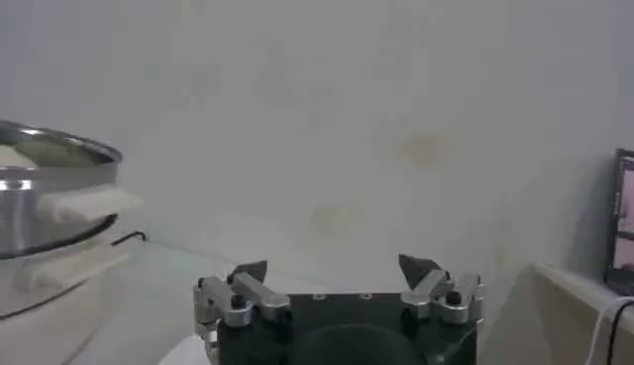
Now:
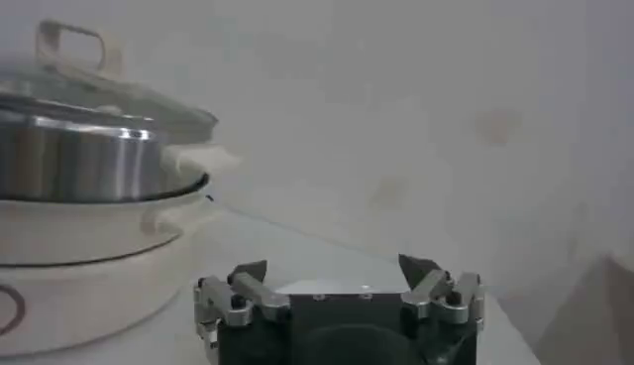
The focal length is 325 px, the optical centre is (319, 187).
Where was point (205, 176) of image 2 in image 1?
[111, 216]
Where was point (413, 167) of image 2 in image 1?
[346, 191]
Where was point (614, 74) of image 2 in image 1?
[519, 98]
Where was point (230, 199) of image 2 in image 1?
[164, 233]
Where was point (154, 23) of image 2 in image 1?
[74, 54]
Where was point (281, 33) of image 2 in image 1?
[208, 64]
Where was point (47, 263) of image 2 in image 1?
out of view
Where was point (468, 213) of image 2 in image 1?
[402, 234]
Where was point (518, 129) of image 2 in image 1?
[442, 150]
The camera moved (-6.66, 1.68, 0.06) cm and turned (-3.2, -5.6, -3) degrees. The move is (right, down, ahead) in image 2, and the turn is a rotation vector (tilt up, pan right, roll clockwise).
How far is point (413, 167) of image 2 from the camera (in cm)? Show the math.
In image 1: (346, 191)
Lens distortion: small
Without the rotation = (346, 191) rotated by (3.2, 5.6, 3) degrees = (379, 175)
Shift in x = 379 - 413 = -34 px
Pixels from centre = 379 - 319 = 60 px
Depth = (focal length * move right - pixels from centre * move ahead) / shift = (325 * (-6.66) - 60 * 0.06) / (-34) = (-2164.5 - 3.6) / (-34) = -2168.1 / (-34) = 63.8 cm
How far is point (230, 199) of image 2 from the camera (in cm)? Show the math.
In image 1: (164, 233)
Lens distortion: small
Without the rotation = (164, 233) rotated by (3.2, 5.6, 3) degrees = (200, 206)
Shift in x = 200 - 230 = -30 px
Pixels from centre = 200 - 319 = -119 px
Depth = (focal length * move right - pixels from centre * move ahead) / shift = (325 * (-6.66) - (-119) * 0.06) / (-30) = (-2164.5 - (-7.14)) / (-30) = -2157.36 / (-30) = 71.9 cm
